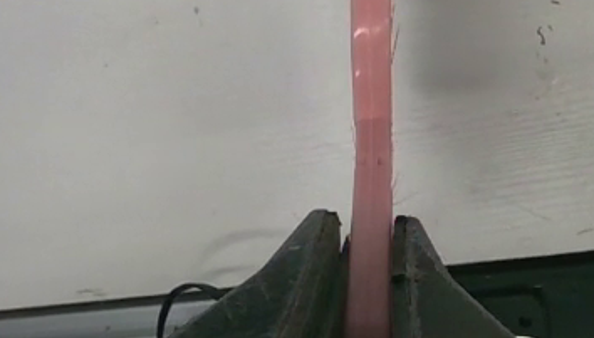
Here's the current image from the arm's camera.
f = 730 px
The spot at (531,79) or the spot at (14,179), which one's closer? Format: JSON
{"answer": "spot at (531,79)"}
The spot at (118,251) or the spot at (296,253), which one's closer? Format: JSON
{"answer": "spot at (296,253)"}
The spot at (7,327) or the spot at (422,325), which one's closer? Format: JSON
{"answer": "spot at (422,325)"}
